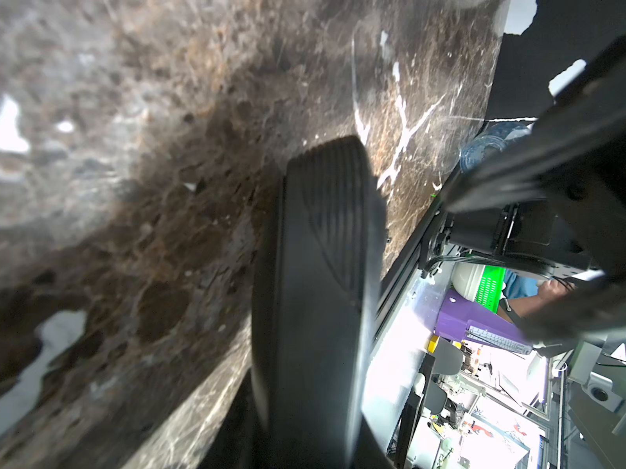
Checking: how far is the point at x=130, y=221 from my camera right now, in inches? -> 2.4 inches.
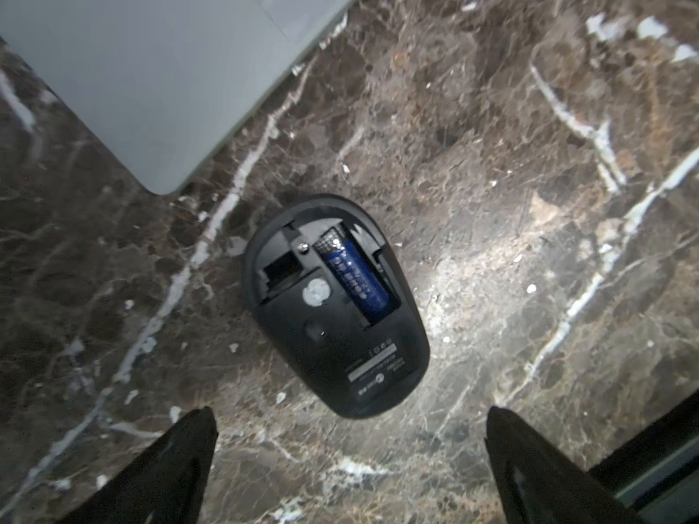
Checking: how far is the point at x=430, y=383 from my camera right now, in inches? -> 6.1 inches.
